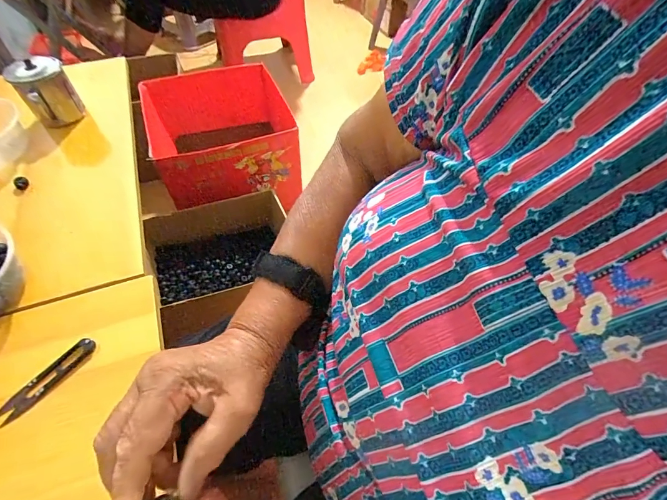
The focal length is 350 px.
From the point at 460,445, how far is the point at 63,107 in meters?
0.762

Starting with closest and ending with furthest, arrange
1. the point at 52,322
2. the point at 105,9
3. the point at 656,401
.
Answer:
the point at 656,401
the point at 52,322
the point at 105,9

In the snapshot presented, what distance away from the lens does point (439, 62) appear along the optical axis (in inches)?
7.84

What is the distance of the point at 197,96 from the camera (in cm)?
110.7

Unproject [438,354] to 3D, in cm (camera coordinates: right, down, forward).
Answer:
(5.3, 5.3, 17.6)

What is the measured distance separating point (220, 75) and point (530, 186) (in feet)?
3.659

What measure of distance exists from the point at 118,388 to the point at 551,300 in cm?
40.6

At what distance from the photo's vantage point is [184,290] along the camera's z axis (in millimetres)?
841

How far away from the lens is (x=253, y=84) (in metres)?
1.137

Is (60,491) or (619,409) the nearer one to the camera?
(619,409)

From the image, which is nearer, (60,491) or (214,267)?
(60,491)

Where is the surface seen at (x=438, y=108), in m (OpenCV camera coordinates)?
(0.062, -0.084, 0.209)

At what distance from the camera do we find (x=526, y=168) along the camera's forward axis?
0.145 meters

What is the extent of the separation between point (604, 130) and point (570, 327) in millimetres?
73

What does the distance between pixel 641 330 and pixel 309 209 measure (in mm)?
236

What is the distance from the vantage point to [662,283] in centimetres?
11.2

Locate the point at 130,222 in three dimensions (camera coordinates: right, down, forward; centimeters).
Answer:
(-59.3, -8.1, 100.6)

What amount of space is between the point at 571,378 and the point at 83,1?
2562mm

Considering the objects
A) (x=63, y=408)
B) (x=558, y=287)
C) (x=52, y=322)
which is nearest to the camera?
(x=558, y=287)

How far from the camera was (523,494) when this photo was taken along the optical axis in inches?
5.77

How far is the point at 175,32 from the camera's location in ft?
6.006

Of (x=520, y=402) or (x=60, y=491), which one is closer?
(x=520, y=402)

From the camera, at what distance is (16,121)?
1.804ft
